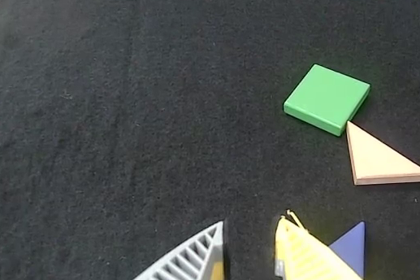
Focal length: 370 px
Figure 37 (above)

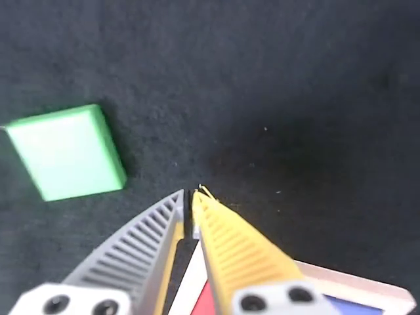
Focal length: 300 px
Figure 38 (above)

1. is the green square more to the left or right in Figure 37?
right
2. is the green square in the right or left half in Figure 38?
left
